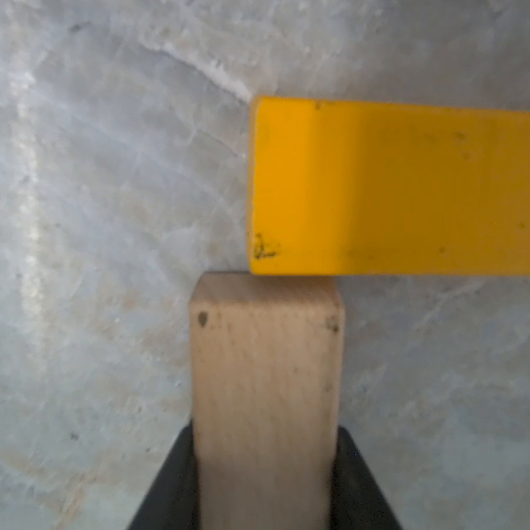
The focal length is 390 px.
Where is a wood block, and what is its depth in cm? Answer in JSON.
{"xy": [264, 324], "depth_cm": 7.4}
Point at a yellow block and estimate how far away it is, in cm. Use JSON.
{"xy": [383, 187], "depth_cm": 7.0}
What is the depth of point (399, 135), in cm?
6.7
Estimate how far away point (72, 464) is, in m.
0.094
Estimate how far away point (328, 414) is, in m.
0.078
